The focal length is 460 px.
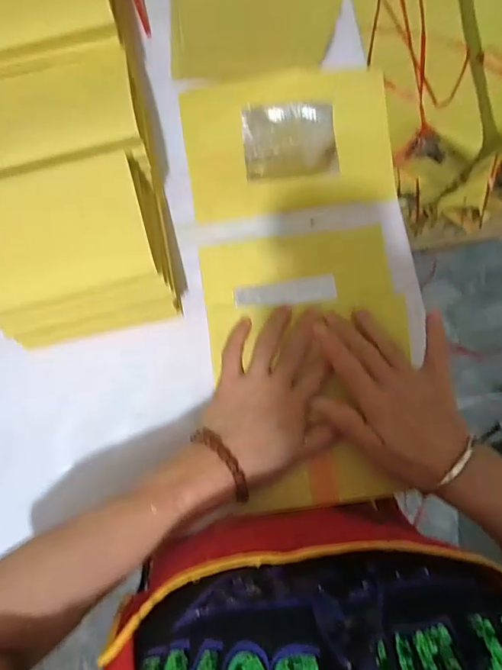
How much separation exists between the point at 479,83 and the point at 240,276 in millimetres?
772

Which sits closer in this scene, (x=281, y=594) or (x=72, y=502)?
(x=281, y=594)

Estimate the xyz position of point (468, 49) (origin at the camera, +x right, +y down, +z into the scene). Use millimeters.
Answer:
(418, -550, 886)

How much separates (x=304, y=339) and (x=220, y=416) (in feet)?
0.30

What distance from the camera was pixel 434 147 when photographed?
947 millimetres

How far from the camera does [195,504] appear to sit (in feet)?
1.05

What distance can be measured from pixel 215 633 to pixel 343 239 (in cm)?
30.6

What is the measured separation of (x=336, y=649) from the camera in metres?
0.20

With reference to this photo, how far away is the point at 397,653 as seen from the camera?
0.20 m

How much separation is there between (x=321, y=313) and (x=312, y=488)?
142 mm

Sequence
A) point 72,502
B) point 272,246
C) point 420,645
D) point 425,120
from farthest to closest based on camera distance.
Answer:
point 425,120
point 72,502
point 272,246
point 420,645

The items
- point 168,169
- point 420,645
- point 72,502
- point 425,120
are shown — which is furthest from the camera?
point 425,120

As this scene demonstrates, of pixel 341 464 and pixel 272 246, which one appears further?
pixel 272 246

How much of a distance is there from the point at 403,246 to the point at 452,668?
41.5 cm

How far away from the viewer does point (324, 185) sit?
0.53m

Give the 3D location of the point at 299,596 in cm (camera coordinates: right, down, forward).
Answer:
(2.3, 12.5, 22.0)

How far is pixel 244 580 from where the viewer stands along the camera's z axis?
0.741ft

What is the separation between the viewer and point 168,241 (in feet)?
1.56

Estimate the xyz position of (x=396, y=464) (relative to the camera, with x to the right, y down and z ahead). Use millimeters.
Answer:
(105, 93, 331)

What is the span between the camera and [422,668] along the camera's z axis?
196mm

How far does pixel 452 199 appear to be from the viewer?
1.09 meters

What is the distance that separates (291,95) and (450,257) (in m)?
1.25

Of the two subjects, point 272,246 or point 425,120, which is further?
point 425,120
